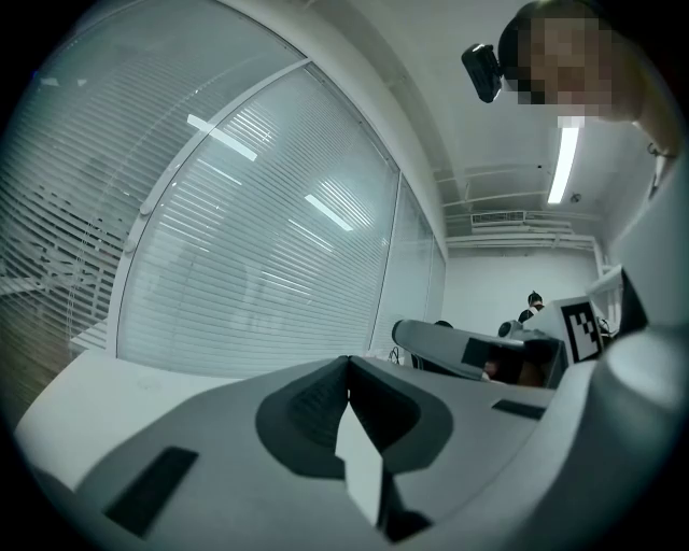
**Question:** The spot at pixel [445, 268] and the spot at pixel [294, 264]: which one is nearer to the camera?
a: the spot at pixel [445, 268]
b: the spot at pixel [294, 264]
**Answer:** b: the spot at pixel [294, 264]

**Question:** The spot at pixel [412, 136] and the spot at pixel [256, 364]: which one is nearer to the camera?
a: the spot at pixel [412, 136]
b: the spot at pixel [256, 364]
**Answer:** b: the spot at pixel [256, 364]

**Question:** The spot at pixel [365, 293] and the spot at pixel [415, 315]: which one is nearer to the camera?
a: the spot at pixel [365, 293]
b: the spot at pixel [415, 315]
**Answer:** a: the spot at pixel [365, 293]

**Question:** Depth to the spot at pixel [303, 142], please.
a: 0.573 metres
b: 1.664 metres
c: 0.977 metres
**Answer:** a: 0.573 metres

